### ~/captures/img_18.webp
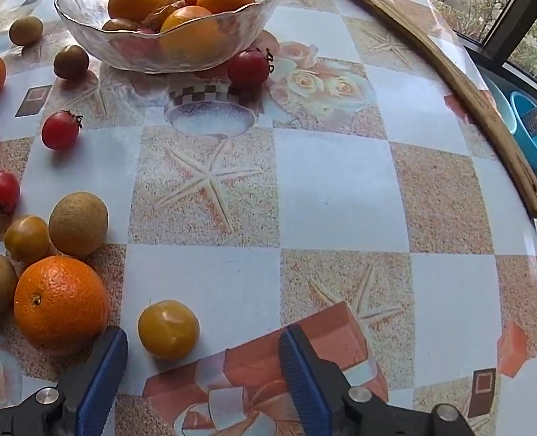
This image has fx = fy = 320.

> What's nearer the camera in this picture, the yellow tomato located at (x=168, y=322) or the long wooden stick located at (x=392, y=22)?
Going with the yellow tomato.
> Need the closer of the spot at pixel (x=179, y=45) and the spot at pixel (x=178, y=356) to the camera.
The closer one is the spot at pixel (x=178, y=356).
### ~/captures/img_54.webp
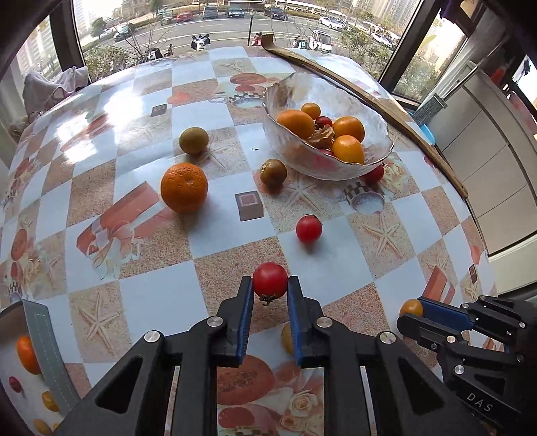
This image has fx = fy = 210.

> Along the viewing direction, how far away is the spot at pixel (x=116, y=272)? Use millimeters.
Looks like 127 millimeters.
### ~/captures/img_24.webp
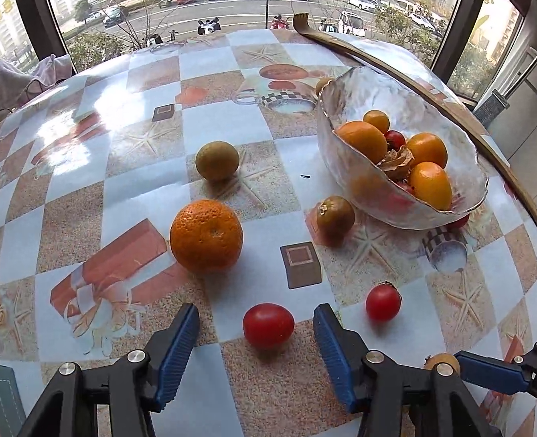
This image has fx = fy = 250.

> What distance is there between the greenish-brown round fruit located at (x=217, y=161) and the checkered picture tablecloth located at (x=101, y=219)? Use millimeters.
roughly 90 millimeters
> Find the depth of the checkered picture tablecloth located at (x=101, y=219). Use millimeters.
It's about 141 millimeters away.
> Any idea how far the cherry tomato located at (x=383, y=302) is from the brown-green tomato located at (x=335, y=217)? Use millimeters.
About 52 millimeters apart.
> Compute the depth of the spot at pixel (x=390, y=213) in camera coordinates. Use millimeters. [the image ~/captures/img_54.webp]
Roughly 185 millimeters from the viewpoint.
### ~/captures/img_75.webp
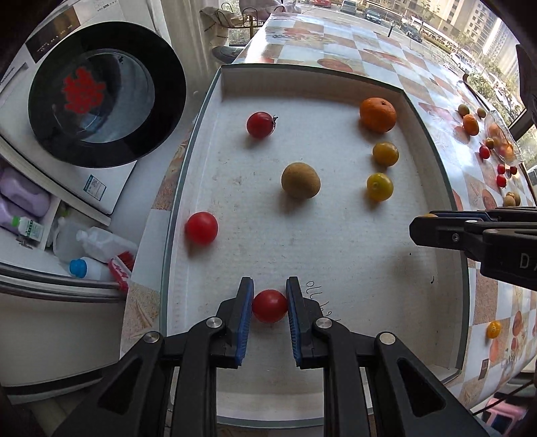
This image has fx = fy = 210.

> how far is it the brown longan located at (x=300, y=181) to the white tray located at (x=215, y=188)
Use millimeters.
Estimated: 66 millimeters.
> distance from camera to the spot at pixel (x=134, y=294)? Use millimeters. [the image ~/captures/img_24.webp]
120 millimeters from the camera.
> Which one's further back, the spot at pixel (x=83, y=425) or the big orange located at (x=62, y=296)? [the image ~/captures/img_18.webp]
The big orange located at (x=62, y=296) is the farther one.
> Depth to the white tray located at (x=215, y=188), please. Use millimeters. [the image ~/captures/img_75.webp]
Maybe 152 millimeters.
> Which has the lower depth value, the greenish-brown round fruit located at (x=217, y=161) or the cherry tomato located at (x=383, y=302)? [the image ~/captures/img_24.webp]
Going with the cherry tomato.
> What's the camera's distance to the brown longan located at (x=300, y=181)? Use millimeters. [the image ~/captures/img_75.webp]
I'd say 129 millimeters.
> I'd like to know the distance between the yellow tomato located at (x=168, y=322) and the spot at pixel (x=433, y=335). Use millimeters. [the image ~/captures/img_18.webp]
Close to 121 millimeters.
